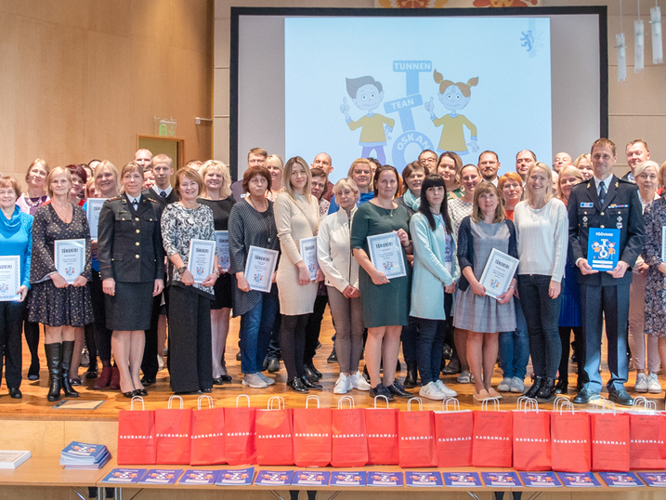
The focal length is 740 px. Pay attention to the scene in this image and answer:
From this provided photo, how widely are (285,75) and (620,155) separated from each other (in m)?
4.20

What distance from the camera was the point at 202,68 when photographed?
984 cm

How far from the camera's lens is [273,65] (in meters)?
8.73

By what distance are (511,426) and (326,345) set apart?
3035mm

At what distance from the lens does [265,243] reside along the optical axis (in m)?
4.73

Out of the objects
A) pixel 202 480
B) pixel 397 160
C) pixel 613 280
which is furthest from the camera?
pixel 397 160

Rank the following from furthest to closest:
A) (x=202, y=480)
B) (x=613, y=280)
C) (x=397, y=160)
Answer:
(x=397, y=160), (x=613, y=280), (x=202, y=480)

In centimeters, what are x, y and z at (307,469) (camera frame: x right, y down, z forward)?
(-13, 115, 388)

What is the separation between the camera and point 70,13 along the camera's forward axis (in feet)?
26.7

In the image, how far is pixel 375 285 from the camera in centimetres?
446

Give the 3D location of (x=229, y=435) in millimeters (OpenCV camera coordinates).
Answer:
(-551, 989, 3943)

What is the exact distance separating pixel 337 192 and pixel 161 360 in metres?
1.97

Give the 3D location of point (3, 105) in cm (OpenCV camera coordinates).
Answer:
(-331, -145, 732)

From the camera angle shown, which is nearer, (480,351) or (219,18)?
(480,351)

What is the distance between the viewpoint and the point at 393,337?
456 centimetres

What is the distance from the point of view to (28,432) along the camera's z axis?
4.19 meters

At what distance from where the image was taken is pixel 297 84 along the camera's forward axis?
865 centimetres

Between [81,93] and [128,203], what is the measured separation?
435 cm

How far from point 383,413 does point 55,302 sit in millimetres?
2099

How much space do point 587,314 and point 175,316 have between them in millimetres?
2511

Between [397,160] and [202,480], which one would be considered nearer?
[202,480]

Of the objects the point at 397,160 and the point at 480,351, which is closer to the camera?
the point at 480,351

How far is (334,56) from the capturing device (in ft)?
28.4
